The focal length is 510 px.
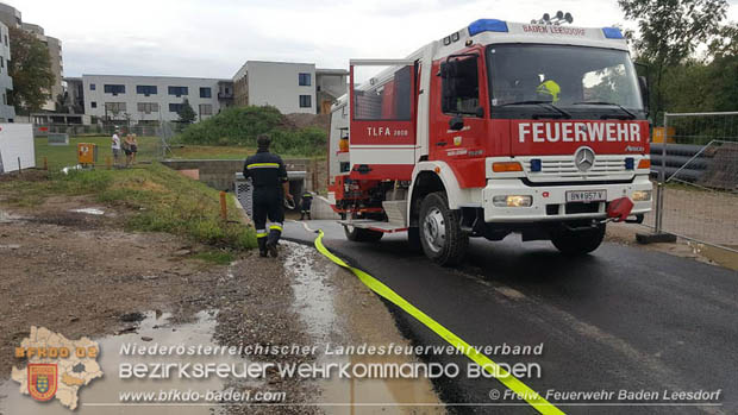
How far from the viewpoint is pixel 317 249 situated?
28.1ft

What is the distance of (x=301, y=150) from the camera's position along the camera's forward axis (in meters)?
42.1

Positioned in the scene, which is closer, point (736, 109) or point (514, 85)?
point (514, 85)

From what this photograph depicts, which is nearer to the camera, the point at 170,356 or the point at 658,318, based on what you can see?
the point at 170,356

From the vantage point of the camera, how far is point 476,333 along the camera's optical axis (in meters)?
4.29

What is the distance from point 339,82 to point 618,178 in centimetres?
6755

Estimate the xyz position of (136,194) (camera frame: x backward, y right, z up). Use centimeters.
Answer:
(-1352, -615, 35)

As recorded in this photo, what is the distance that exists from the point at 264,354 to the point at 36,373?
155 cm

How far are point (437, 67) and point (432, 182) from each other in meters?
1.54

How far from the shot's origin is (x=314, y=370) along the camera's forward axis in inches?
143

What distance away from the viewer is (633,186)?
5957mm

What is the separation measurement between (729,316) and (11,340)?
6075 millimetres

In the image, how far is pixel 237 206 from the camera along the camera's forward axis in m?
17.3

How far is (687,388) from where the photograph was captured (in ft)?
10.8

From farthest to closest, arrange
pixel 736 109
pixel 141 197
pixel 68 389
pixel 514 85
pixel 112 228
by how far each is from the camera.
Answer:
pixel 736 109, pixel 141 197, pixel 112 228, pixel 514 85, pixel 68 389

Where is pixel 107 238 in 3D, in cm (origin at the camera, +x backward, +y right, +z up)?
(-823, -420, -50)

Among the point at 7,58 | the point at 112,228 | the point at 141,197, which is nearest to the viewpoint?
the point at 112,228

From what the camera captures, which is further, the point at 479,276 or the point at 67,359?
the point at 479,276

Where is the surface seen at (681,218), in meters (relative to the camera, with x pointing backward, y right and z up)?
(-10.85, 6.63, -0.23)

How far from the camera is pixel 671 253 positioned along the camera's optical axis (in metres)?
7.59

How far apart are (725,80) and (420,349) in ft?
71.0

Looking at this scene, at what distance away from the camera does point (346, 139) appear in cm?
905

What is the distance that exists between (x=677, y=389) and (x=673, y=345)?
0.81 metres
